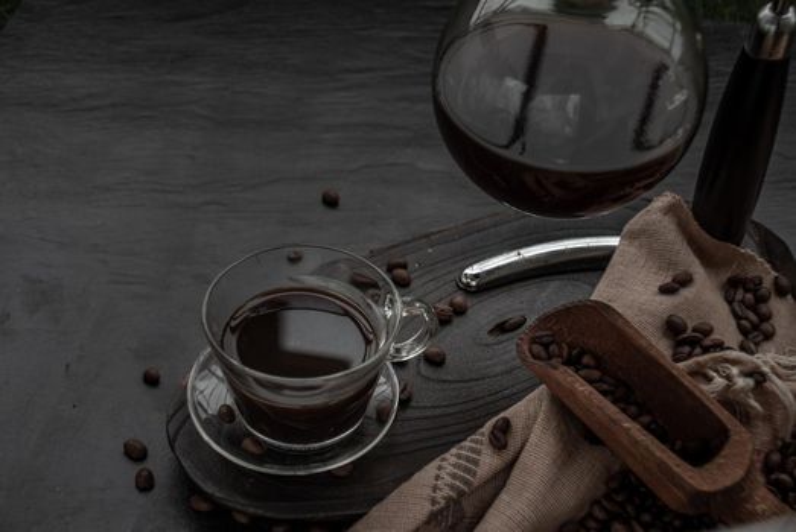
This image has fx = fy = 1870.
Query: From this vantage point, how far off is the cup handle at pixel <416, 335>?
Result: That's 89.1cm.
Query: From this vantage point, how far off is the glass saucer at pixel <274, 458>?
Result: That's 84.9cm.
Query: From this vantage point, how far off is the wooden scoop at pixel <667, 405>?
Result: That's 83.0cm.
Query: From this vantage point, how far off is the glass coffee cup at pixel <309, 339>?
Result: That's 84.9cm.
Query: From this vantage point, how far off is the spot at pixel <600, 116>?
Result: That's 77.9cm.
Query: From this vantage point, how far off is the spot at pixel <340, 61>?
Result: That's 109.6cm.
